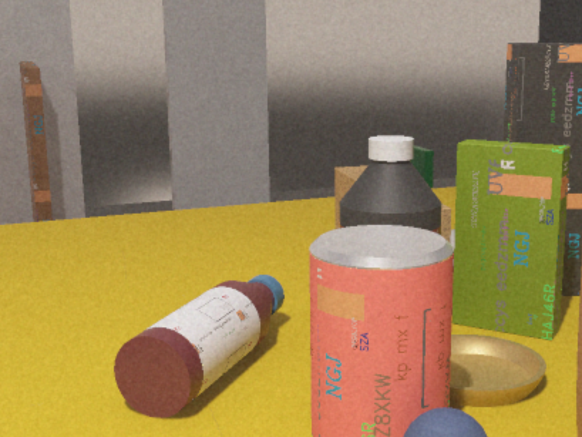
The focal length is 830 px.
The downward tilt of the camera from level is 13°.
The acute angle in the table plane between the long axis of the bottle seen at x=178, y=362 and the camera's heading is 23°.
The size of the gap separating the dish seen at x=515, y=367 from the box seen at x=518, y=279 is 4 centimeters.
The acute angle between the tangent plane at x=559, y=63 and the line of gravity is 0°.
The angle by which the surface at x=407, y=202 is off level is 52°.
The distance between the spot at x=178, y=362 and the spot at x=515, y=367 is 21 centimeters.
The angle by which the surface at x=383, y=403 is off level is 90°.
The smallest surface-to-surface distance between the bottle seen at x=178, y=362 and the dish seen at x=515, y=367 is 9 centimeters.
